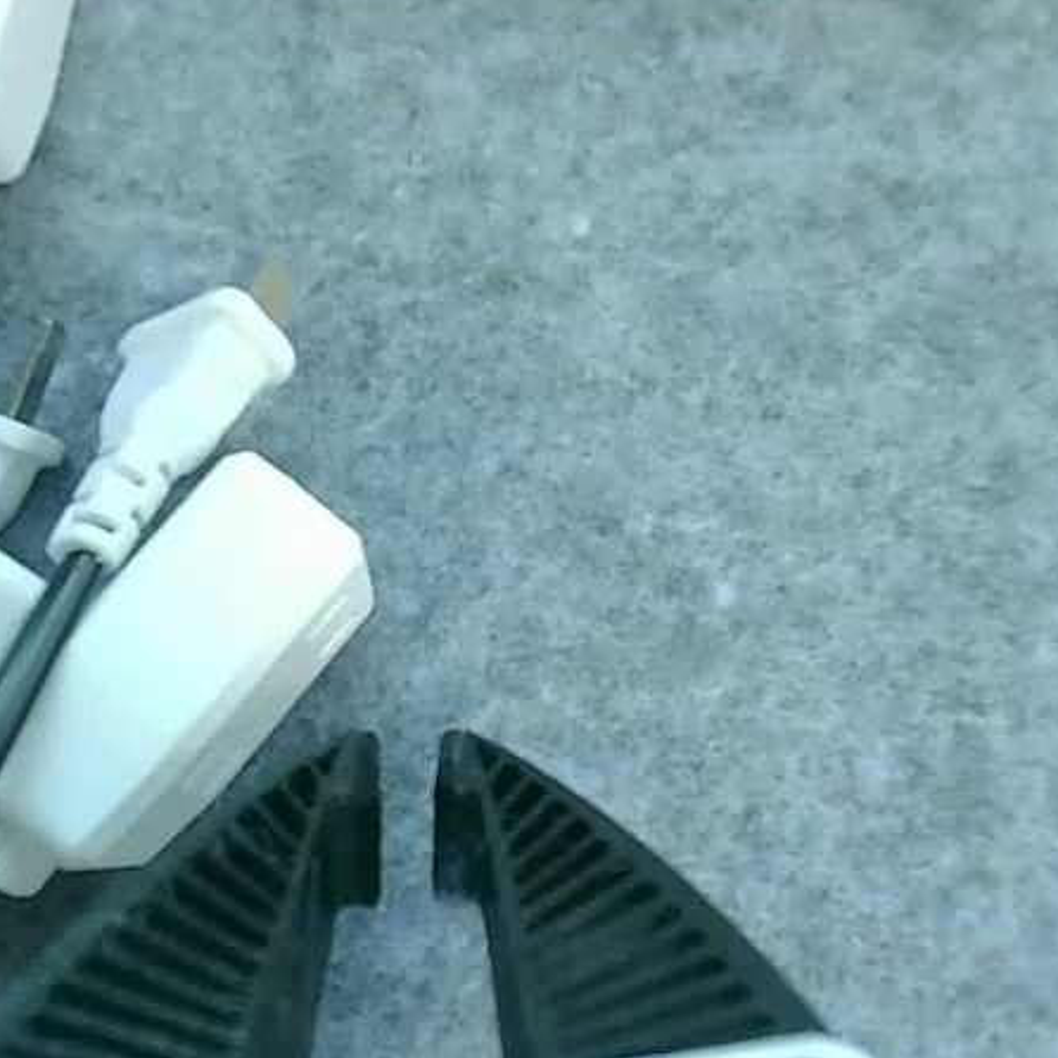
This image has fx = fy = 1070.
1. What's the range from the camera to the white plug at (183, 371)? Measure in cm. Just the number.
13.2
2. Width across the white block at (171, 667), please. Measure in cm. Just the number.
2.4
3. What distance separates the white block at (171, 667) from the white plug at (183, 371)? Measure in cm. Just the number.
3.9
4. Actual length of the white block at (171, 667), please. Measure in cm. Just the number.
4.7
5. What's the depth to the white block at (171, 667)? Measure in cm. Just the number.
11.6
